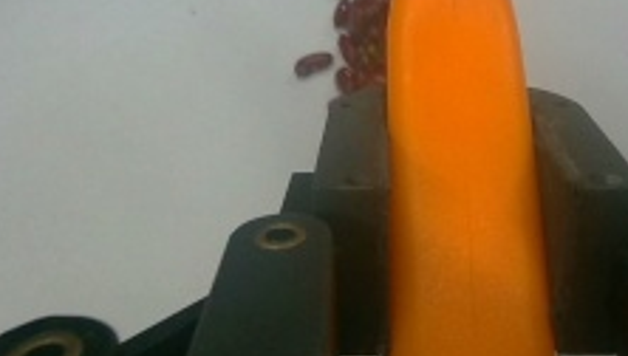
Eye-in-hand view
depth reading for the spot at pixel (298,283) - 6.7cm.
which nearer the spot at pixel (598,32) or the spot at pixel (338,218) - The spot at pixel (338,218).
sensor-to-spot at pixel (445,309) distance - 8.1cm.
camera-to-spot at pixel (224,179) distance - 22.7cm.
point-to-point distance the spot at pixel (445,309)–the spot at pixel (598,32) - 17.0cm.
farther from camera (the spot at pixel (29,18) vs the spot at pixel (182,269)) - The spot at pixel (29,18).
